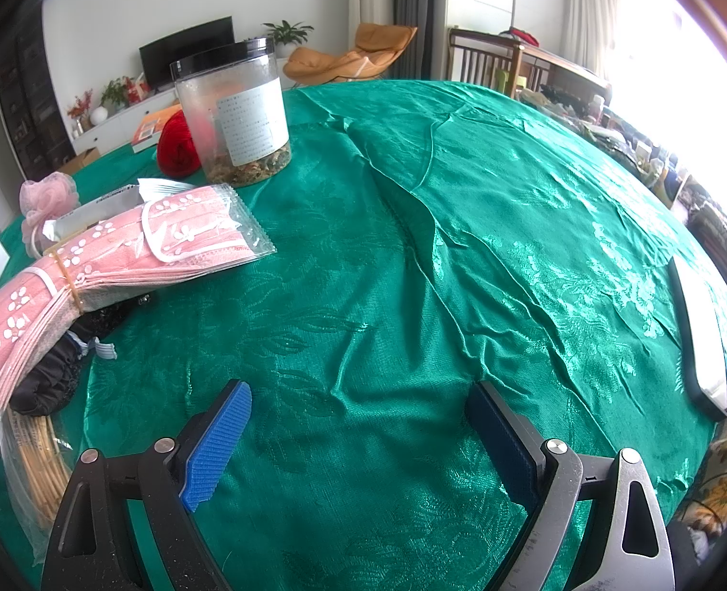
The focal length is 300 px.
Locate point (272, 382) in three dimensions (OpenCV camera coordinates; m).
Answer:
(-0.038, 0.036, 0.115)

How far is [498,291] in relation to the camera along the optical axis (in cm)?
14.5

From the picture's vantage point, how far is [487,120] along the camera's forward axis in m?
0.332

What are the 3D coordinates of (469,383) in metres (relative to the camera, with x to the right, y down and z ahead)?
(0.044, 0.036, 0.113)

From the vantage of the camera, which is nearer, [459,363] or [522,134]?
[459,363]

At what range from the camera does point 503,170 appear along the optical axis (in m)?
0.236

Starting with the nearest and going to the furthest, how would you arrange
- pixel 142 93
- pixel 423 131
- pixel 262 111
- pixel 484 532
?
pixel 484 532 → pixel 262 111 → pixel 423 131 → pixel 142 93

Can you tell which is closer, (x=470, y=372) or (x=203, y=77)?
(x=470, y=372)

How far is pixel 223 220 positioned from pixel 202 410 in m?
0.102

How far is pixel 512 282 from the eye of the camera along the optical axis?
149mm

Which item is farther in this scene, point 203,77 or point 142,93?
point 142,93

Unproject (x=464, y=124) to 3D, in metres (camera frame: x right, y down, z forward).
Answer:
(0.127, -0.215, 0.312)

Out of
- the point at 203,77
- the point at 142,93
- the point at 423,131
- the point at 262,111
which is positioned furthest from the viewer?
the point at 142,93

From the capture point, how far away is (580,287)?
0.150 meters

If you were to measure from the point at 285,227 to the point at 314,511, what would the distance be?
0.155m

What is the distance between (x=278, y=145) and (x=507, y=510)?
0.887ft

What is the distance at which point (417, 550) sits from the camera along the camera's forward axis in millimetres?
74

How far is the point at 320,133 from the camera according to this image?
0.908 feet

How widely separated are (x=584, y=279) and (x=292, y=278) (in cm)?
18.2

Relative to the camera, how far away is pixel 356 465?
0.313 ft

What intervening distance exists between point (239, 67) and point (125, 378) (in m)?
0.206

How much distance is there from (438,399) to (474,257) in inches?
3.45

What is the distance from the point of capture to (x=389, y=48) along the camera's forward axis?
1.506 metres
